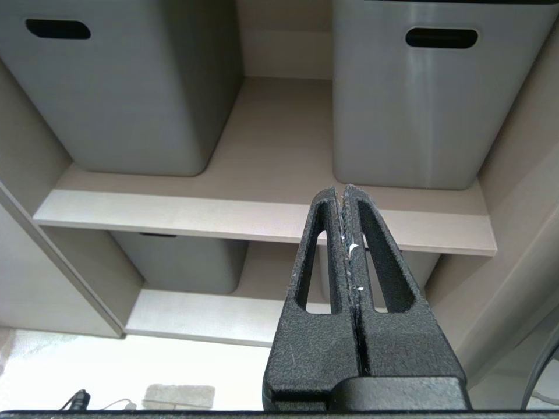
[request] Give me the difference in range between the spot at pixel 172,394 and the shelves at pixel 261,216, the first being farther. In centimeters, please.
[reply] 24.2
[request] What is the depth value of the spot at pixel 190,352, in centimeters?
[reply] 86.9
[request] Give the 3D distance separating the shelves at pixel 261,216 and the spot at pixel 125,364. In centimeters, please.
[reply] 54.3
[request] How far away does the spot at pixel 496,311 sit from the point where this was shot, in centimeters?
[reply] 53.5
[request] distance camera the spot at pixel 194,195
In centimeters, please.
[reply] 60.7
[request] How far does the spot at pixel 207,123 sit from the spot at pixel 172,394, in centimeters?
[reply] 58.0
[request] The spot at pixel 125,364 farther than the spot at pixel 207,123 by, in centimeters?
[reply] 25.0
